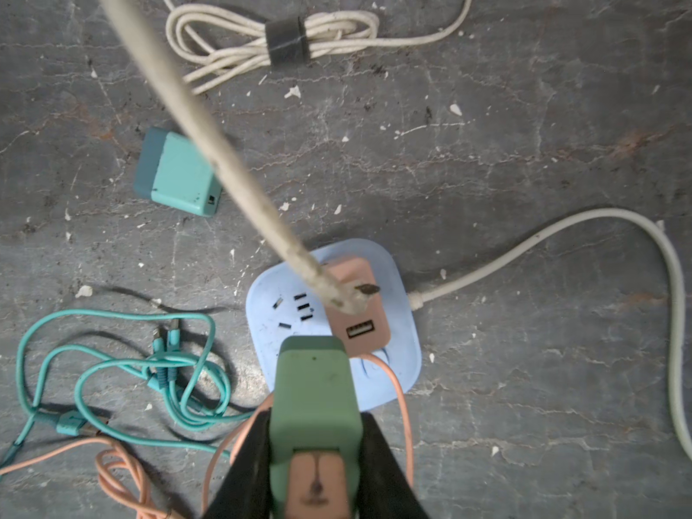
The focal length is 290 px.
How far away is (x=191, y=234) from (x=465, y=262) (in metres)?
0.19

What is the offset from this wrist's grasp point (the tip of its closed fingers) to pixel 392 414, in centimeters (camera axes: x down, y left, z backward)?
(5.5, -4.2, -12.1)

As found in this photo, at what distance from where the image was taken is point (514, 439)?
0.738 feet

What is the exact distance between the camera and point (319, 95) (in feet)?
0.65

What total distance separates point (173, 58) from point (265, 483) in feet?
0.78

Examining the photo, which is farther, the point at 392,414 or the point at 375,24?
the point at 392,414

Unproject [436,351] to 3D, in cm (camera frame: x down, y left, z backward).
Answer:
(6.2, -6.4, -21.6)

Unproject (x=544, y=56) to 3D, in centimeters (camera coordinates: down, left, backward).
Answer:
(-12.8, -13.4, -21.2)

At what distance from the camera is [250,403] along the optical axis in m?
0.21

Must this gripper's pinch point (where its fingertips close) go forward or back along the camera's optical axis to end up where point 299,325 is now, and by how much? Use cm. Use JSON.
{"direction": "forward", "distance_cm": 8.1}

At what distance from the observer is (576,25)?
213 mm

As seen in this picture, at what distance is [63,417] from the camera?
7.22 inches

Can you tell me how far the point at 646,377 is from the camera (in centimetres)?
23.1

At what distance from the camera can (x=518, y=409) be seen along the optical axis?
0.22 meters

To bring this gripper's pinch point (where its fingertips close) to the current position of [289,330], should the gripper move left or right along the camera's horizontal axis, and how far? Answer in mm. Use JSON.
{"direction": "left", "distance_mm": 26}

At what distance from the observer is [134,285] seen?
7.62 inches

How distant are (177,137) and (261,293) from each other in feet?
0.34

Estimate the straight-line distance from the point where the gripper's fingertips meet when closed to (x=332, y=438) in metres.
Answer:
0.02

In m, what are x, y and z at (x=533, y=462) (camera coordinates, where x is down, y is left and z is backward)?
(0.139, -0.136, -0.227)

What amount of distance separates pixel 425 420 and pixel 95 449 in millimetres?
244

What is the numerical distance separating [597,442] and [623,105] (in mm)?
223

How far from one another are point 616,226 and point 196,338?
306 mm

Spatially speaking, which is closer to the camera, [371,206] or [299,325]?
[299,325]

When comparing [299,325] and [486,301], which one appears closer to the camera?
[299,325]

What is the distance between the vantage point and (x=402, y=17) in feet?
0.66
